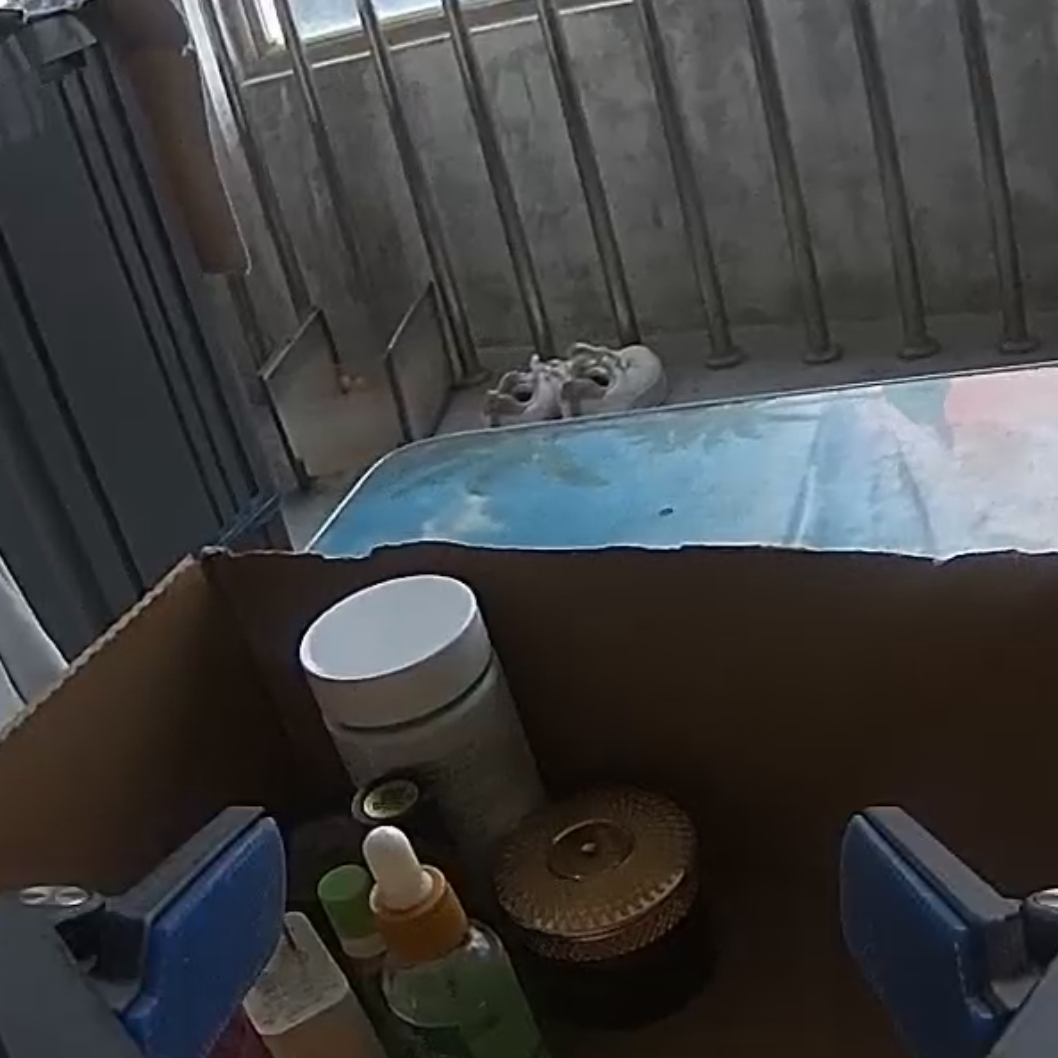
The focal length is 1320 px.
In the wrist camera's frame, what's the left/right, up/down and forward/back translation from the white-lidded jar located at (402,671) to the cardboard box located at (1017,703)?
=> 149 millimeters to the right / 7 millimeters down / 23 millimeters back
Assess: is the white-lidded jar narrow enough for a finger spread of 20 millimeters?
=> no
